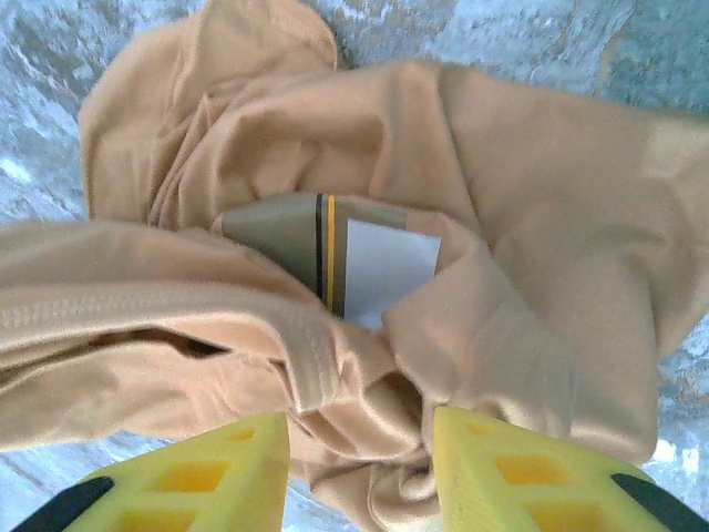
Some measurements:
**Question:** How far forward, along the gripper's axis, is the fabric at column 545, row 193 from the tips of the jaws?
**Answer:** Along the gripper's pointing direction, the fabric at column 545, row 193 lies ahead of the fingertips by 0.098 metres.

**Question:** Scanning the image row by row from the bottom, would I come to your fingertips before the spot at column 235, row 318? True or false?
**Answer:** True.

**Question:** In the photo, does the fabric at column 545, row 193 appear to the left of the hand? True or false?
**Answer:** False

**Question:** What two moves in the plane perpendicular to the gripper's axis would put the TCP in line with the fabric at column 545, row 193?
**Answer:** In the tool frame, pointing the fingers straight at the fabric at column 545, row 193 calls for a shift of 0.075 metres to the right and 0.025 metres up.

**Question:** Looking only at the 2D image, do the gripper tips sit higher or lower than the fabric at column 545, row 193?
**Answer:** In the 2D image, the gripper tips appear lower than the fabric at column 545, row 193.

